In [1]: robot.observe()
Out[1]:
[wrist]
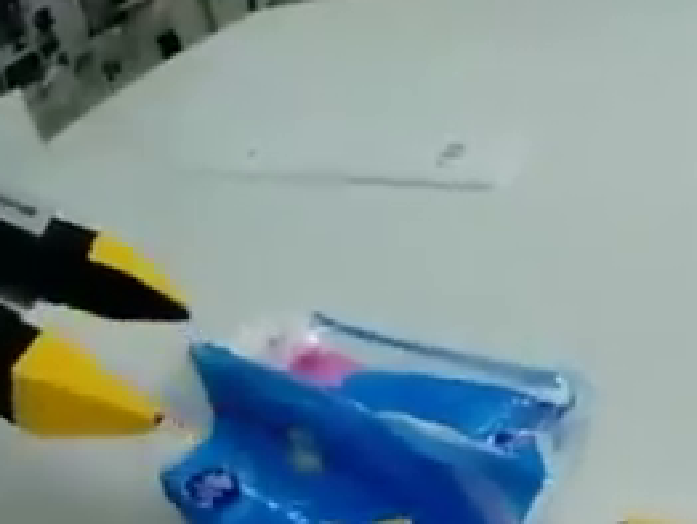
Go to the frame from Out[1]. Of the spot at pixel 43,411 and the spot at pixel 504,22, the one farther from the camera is the spot at pixel 504,22.
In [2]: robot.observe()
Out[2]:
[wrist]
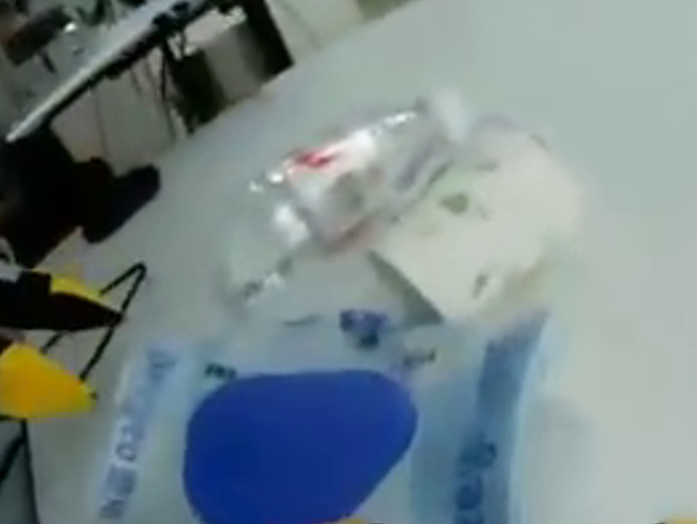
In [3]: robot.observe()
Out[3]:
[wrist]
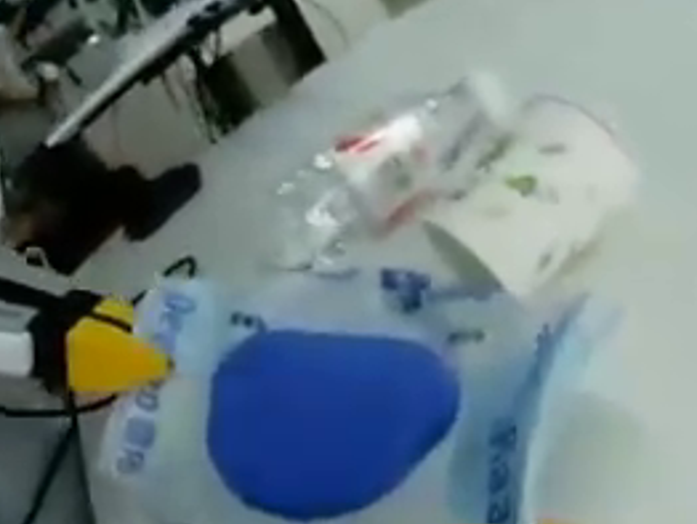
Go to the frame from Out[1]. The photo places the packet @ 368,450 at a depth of 0.17 metres.
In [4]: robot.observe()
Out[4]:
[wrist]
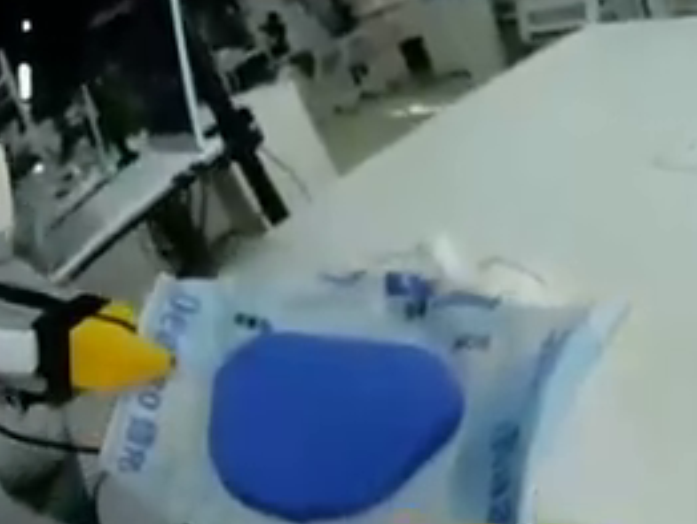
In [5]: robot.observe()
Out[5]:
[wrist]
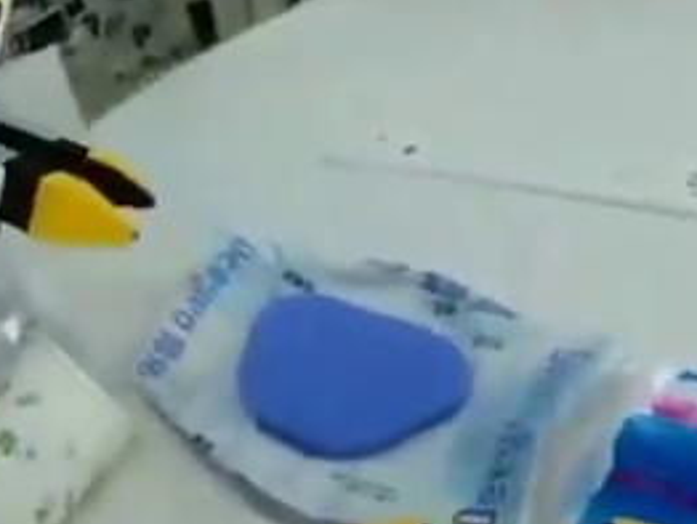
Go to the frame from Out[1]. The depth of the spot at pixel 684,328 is 0.19 metres.
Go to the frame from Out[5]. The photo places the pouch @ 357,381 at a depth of 0.23 metres.
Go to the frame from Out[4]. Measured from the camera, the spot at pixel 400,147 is 0.83 metres away.
